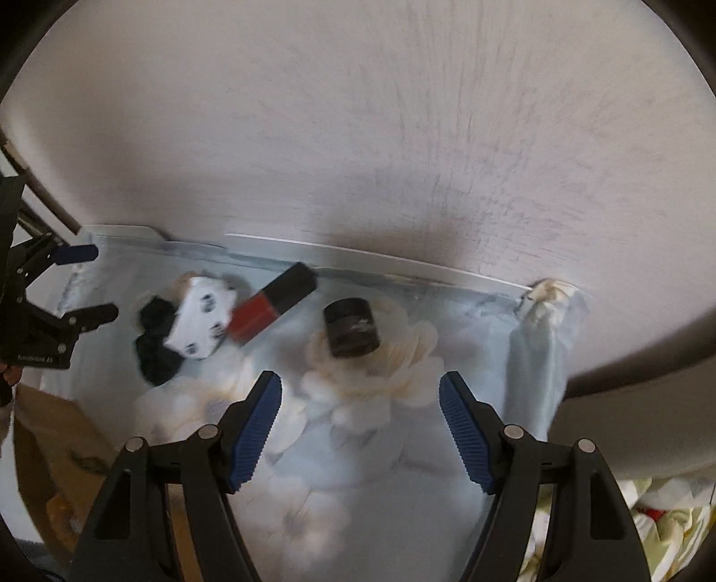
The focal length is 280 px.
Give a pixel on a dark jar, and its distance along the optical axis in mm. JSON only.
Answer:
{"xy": [351, 328], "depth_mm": 176}

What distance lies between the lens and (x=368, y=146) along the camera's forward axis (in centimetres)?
11.2

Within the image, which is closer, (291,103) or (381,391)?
(291,103)

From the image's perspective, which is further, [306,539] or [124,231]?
[124,231]

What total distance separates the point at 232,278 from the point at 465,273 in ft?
0.647

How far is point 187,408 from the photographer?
190 millimetres

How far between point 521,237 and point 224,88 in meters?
0.175

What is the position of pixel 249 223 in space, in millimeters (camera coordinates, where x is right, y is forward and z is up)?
(-82, 195, 63)

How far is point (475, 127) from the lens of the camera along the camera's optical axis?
8.7cm

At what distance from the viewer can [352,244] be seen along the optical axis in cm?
18.5

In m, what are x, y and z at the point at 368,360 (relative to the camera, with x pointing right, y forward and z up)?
(0.009, 0.196, -0.040)

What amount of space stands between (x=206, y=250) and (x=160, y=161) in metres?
0.114

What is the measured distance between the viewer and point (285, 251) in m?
0.212

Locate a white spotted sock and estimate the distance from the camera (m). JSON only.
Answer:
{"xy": [200, 323], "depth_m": 0.181}

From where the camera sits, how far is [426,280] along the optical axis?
0.193m

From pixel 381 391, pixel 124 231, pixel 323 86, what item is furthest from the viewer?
pixel 124 231

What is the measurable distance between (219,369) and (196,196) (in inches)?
5.53

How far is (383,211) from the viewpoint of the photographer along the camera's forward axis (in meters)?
0.150

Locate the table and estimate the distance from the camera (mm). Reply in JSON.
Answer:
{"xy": [403, 452], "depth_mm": 166}

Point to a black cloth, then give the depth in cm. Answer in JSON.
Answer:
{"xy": [155, 349], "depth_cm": 18.6}

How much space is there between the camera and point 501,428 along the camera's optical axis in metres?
0.072
